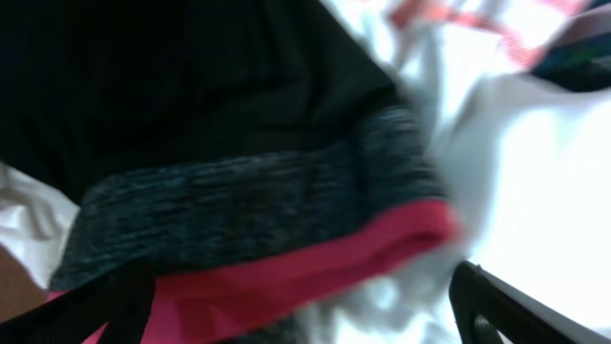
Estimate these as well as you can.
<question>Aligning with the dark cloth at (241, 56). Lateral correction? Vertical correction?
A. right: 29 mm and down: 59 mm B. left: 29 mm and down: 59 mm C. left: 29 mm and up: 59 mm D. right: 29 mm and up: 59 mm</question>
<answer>C.</answer>
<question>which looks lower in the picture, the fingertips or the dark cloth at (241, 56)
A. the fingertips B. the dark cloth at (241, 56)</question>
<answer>A.</answer>
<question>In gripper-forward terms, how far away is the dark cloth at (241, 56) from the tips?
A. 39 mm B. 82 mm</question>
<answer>B.</answer>
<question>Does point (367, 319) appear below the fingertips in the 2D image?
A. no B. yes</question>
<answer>B.</answer>
